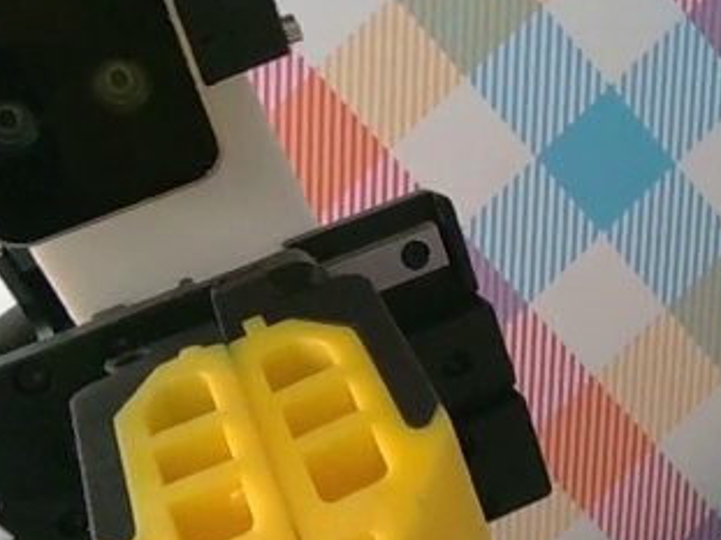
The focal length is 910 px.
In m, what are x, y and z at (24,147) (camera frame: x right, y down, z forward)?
(-0.053, -0.019, 0.147)

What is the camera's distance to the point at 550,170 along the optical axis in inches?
30.25

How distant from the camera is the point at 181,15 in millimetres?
150

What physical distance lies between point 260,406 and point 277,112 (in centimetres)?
63.6

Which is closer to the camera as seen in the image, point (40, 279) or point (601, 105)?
point (40, 279)

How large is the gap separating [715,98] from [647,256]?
145 mm

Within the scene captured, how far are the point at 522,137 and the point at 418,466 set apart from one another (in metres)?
0.674

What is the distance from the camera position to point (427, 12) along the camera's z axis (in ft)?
2.474

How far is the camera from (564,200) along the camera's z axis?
0.770m

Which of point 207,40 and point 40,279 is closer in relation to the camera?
point 207,40

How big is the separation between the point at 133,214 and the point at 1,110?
0.033m

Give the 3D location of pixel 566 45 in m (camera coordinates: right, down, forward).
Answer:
(0.171, -0.185, 0.764)

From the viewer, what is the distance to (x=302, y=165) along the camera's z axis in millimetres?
753

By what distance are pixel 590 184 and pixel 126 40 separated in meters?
0.669

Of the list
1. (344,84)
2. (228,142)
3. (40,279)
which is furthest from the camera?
(344,84)

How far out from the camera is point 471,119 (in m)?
0.761

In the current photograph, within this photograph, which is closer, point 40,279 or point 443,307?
point 443,307

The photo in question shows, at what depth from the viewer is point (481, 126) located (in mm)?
762

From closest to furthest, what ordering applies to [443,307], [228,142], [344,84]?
[228,142], [443,307], [344,84]

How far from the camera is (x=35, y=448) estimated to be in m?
0.166

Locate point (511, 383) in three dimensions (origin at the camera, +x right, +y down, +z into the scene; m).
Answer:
(0.031, 0.024, 0.186)

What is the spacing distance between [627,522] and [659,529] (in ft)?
0.105

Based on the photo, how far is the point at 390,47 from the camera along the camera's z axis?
75.3cm
